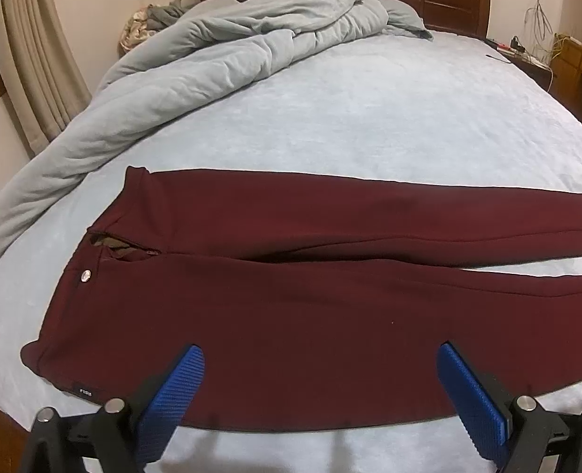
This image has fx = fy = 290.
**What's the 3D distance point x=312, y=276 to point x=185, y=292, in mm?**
151 millimeters

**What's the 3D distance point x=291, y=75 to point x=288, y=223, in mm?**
605 millimeters

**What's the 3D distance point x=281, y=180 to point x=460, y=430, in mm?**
397 millimeters

